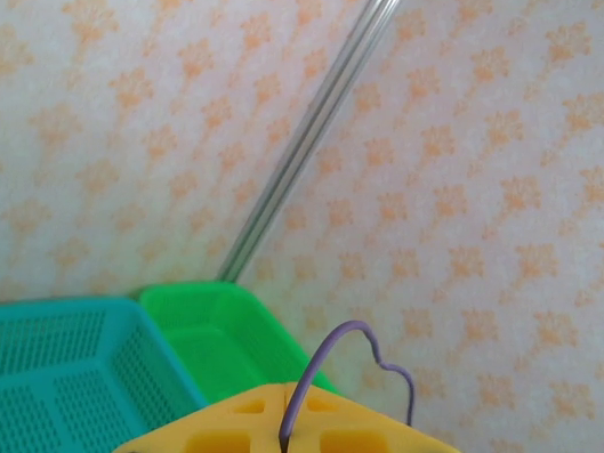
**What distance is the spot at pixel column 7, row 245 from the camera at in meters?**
about 0.529 metres

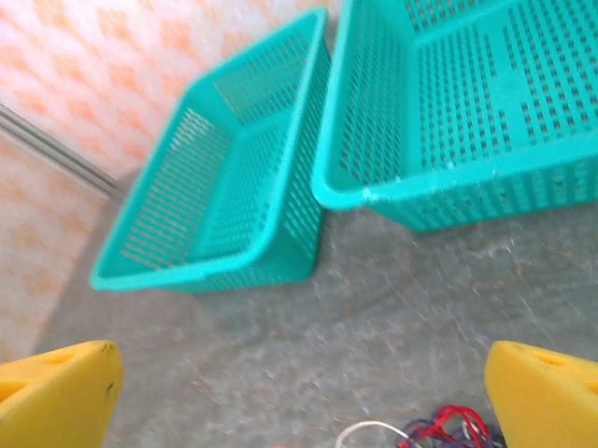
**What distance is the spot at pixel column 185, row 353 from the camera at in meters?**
about 0.406 metres

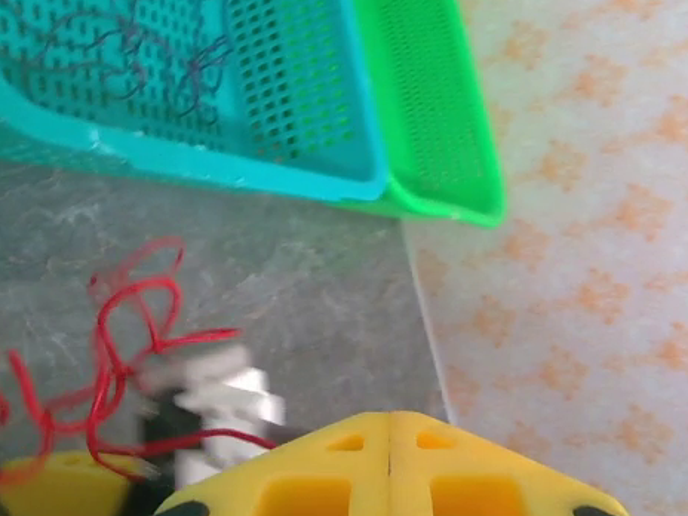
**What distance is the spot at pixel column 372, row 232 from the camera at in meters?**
about 0.568 metres

